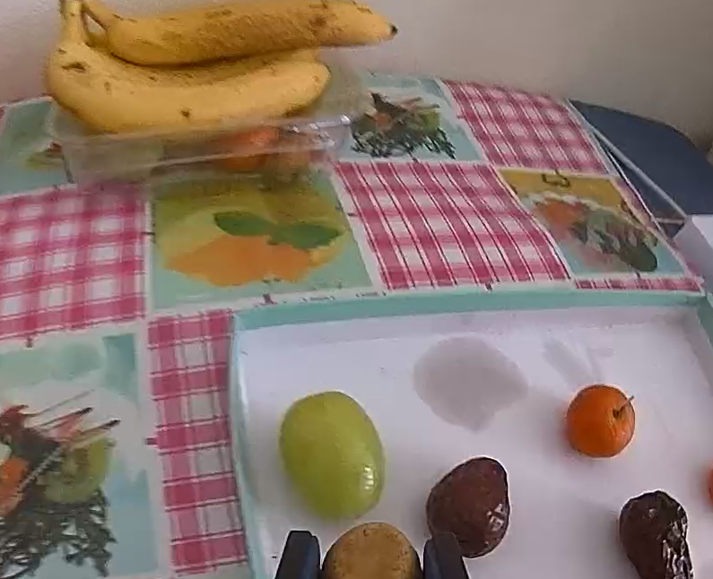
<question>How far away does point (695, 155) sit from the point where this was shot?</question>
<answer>Somewhere near 53.4 cm.</answer>
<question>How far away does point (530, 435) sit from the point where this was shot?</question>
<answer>Somewhere near 25.3 cm.</answer>
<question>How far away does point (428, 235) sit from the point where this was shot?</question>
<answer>Somewhere near 32.6 cm.</answer>
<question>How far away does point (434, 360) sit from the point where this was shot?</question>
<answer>Somewhere near 27.0 cm.</answer>
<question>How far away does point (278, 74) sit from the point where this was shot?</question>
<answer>Somewhere near 30.8 cm.</answer>
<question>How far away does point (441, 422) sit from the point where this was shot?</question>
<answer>Somewhere near 24.9 cm.</answer>
